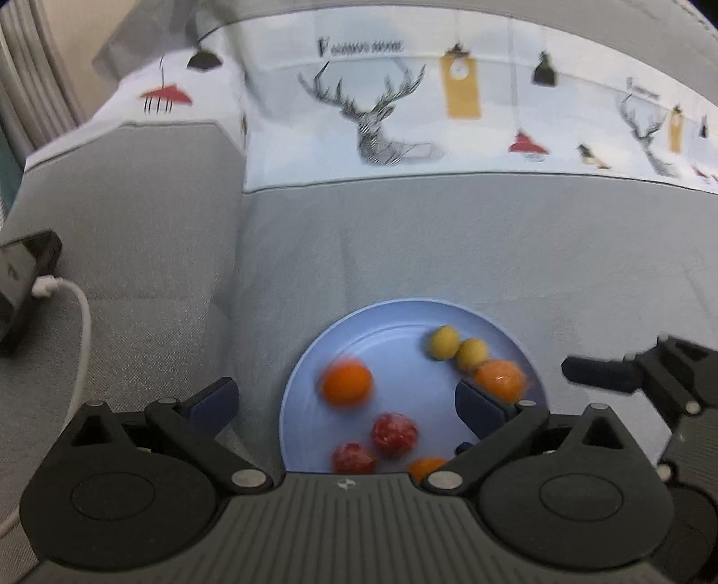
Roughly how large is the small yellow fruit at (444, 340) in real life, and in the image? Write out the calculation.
Actual size: about 2.7 cm
Edge pixels: (444, 325), (444, 359)
Size in the image = 359 - 325 = 34 px
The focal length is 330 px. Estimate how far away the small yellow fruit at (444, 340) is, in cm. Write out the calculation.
Distance = focal length * actual size / size in the image = 330 * 2.7 / 34 = 26.2 cm
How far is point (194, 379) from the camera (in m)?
0.172
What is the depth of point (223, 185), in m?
0.274
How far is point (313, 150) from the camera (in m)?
0.449
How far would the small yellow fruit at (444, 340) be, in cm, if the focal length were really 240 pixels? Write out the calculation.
Distance = focal length * actual size / size in the image = 240 * 2.7 / 34 = 19.1 cm
